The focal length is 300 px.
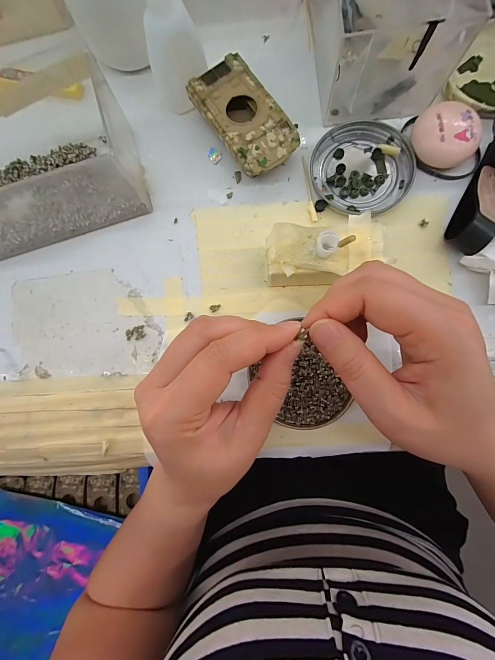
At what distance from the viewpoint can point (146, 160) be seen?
26.0 centimetres

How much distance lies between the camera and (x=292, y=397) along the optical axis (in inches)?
8.59

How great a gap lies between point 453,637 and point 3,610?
67.8cm

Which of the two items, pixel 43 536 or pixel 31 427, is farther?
pixel 43 536

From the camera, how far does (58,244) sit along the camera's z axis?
0.257 metres

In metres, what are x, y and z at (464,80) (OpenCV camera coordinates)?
(0.180, -0.206, 0.245)

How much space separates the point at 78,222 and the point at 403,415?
26.9 cm

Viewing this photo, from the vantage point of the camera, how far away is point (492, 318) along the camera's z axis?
22.2 centimetres

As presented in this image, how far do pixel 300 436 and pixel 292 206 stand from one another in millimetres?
183

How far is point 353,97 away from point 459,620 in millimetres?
352

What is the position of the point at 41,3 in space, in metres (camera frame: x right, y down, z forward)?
(-0.183, -0.290, 0.263)

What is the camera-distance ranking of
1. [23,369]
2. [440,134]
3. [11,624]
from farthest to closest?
[11,624]
[23,369]
[440,134]

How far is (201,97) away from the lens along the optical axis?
0.775 ft

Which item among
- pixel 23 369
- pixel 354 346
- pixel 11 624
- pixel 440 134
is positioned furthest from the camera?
pixel 11 624

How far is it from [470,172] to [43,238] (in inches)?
13.77

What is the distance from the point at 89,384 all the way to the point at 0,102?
21.5cm

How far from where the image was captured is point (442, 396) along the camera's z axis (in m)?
0.131

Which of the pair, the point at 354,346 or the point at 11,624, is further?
the point at 11,624

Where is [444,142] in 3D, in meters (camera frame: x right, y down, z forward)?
(0.145, -0.139, 0.218)

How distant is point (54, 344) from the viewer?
24.5 centimetres

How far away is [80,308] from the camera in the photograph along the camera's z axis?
0.813ft

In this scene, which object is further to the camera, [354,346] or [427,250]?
[427,250]

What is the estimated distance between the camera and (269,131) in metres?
0.229
